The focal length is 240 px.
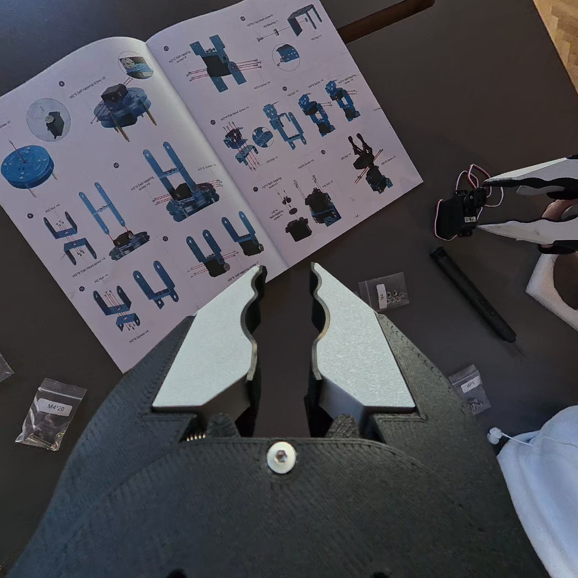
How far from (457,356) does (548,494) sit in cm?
15.7

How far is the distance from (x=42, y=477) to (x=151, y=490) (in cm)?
31.7

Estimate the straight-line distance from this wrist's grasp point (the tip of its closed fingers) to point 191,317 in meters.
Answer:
0.074

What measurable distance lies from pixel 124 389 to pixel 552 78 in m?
0.611

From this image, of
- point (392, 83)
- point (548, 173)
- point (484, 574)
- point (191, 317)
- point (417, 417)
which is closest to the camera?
point (484, 574)

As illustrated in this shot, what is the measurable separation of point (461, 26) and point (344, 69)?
0.189 metres

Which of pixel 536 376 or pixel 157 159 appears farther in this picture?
pixel 536 376

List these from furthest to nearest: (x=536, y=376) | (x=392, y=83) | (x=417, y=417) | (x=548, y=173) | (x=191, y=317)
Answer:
(x=536, y=376) → (x=392, y=83) → (x=548, y=173) → (x=191, y=317) → (x=417, y=417)

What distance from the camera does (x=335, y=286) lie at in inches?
4.41

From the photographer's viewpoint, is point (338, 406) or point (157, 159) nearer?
point (338, 406)

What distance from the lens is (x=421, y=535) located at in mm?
41

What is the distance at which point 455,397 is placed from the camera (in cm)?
6.5

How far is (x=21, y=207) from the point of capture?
23.5cm

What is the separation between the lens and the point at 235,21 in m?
0.276

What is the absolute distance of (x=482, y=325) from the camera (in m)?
0.321

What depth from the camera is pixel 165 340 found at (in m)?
0.084

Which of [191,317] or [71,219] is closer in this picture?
[191,317]

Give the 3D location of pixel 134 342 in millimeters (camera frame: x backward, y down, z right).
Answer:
(-250, 55, -159)

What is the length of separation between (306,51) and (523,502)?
57.9 centimetres

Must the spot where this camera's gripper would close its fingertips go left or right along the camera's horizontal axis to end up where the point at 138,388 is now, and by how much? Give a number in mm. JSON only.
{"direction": "left", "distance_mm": 42}

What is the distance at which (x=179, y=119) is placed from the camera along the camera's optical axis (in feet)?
0.830

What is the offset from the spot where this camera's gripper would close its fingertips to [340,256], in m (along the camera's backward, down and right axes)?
(-0.138, -0.025, 0.062)

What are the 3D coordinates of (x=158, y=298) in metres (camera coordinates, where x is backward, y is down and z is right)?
(-0.253, 0.010, -0.136)

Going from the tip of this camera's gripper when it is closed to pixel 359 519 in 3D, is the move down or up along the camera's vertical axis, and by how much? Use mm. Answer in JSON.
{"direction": "down", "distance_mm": 54}

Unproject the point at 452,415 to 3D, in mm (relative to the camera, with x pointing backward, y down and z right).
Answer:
(-61, 32, 41)

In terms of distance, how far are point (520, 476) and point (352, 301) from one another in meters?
0.380

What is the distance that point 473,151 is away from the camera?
1.069 feet
